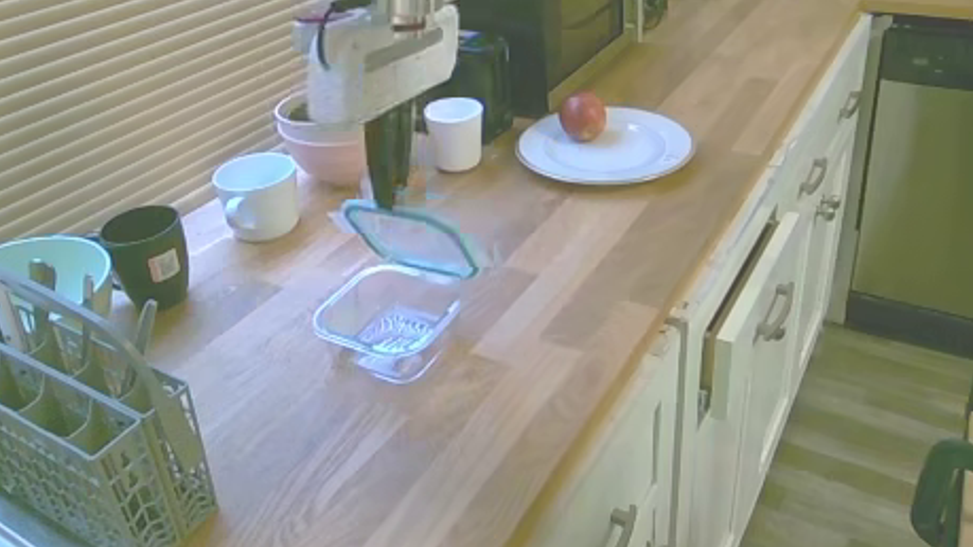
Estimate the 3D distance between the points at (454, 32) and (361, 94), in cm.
16.2
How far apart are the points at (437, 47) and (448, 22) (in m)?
0.028
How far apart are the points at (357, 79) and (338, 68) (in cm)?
2.0
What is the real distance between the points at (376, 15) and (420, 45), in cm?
7.1
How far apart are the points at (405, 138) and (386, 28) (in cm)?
11.8
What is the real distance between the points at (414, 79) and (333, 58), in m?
0.114
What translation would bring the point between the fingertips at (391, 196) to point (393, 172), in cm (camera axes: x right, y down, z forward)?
0.5, -2.2, -2.5
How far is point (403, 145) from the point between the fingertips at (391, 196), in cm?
5.1
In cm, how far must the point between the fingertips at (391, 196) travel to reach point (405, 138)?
5.6
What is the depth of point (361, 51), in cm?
64.5
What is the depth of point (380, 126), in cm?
72.5
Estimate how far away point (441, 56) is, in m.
0.777
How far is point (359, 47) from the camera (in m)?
0.640
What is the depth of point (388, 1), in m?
0.664
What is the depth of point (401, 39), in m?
0.706
